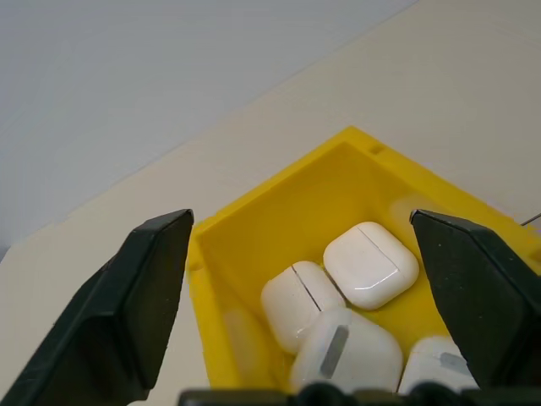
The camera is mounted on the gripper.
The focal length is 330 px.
[request] In this image, is the white case at x=370, y=266 narrower than 2 cm? (Y/N)
[reply] N
[request] From the camera, how far is the white case at x=370, y=266? In centimetres, please. No need to be exact.
[reply] 19 cm
